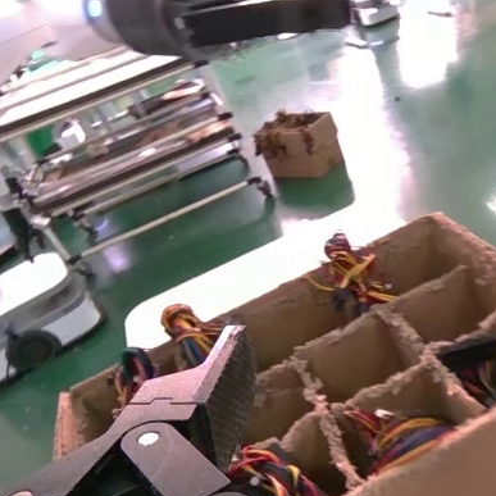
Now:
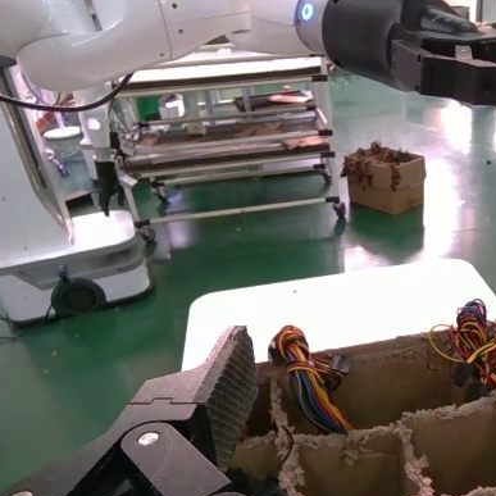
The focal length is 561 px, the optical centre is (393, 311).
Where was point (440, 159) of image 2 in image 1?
[351, 109]
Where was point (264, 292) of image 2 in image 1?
[193, 284]
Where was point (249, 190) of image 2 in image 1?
[171, 195]
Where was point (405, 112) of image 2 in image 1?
[307, 71]
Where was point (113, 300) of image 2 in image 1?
[69, 341]
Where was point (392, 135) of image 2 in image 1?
[299, 98]
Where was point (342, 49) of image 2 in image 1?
[135, 36]
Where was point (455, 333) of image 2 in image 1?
[329, 266]
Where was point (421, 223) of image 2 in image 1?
[346, 178]
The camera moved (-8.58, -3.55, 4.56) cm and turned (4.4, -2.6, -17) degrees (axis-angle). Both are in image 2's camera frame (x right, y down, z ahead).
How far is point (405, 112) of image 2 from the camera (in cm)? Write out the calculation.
Match in image 1: (307, 71)
Lens distortion: small
With the camera's turn undone = (307, 71) rotated by (-4.4, 2.6, 17) degrees = (400, 110)
Shift in x = 400 - 405 = -5 px, too small to triangulate
Estimated depth ≈ 552.8 cm
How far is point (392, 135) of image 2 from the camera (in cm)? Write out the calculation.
Match in image 1: (299, 98)
Lens distortion: small
With the camera's turn undone = (299, 98) rotated by (-4.4, 2.6, 17) degrees = (385, 132)
Shift in x = 385 - 392 = -7 px, too small to triangulate
Estimated depth ≈ 486.8 cm
